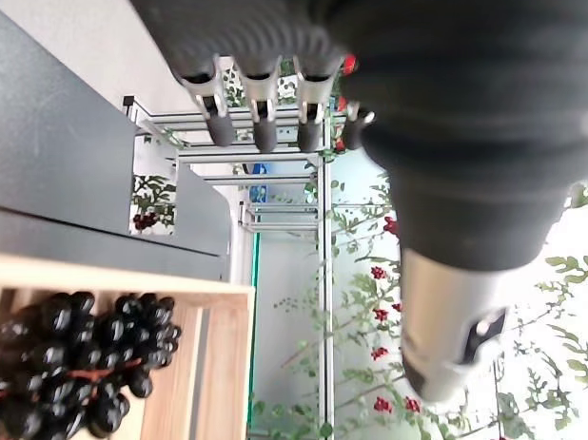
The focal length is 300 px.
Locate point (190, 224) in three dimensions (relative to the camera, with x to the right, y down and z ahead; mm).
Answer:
(-170, 8, 493)

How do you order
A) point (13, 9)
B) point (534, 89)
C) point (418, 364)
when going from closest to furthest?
point (534, 89) → point (418, 364) → point (13, 9)

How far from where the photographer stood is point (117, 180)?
0.338 metres

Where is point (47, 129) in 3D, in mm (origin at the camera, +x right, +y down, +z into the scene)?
(-209, -76, 261)

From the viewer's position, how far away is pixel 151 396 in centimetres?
32.6

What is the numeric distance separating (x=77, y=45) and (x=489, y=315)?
1.275 metres

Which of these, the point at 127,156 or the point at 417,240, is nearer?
the point at 417,240

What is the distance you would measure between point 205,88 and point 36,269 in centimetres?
9.2

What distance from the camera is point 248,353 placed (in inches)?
13.15

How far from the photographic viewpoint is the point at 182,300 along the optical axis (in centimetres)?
34.6

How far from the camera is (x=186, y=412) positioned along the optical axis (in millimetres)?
318

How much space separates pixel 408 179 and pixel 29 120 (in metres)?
0.307

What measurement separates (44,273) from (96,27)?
4.188ft

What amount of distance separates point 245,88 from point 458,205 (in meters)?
0.126

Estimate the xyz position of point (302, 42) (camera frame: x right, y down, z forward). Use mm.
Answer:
(2, -44, 77)

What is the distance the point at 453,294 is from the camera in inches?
2.51

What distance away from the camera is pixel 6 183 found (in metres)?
0.224

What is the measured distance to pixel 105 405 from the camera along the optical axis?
0.212m

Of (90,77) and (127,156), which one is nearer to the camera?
(127,156)

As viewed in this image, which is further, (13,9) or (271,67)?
(13,9)

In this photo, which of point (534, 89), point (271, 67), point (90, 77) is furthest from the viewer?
point (90, 77)

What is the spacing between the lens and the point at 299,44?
0.078m
